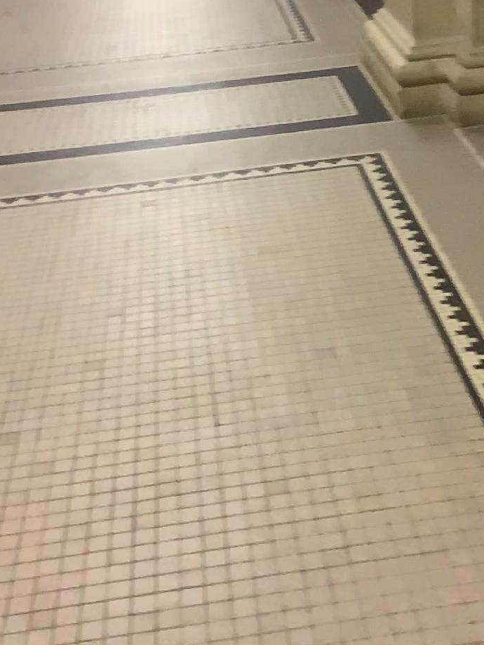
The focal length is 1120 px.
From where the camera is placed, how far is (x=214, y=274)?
3.11 m

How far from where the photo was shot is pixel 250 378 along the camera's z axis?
261cm

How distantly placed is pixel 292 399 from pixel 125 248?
1017 mm

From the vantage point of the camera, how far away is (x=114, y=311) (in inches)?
118

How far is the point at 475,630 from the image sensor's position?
186 cm

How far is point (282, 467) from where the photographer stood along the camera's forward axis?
7.56 feet

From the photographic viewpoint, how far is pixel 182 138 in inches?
164

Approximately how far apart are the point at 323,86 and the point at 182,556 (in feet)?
9.40

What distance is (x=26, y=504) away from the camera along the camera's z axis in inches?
90.0

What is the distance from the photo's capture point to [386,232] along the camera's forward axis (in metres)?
3.25

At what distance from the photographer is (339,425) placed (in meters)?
2.41

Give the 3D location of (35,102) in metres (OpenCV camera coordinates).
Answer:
(-0.88, -0.95, 4.76)

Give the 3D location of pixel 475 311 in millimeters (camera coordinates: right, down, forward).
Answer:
(583, -28, 2774)

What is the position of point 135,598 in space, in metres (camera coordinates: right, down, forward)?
(-0.18, 0.48, 2.01)
